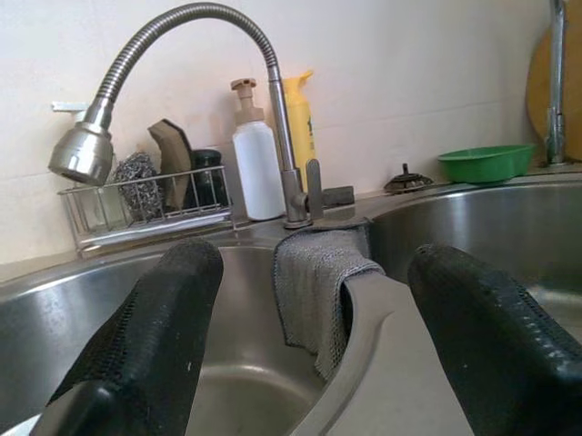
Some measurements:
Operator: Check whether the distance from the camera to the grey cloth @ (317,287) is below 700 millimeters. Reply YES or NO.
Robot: YES
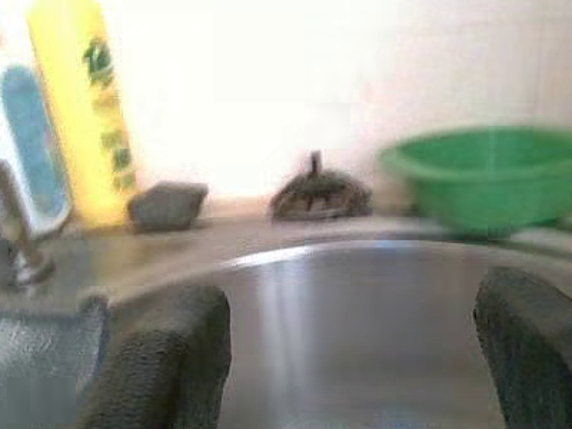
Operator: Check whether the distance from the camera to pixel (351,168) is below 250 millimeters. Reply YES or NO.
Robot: NO
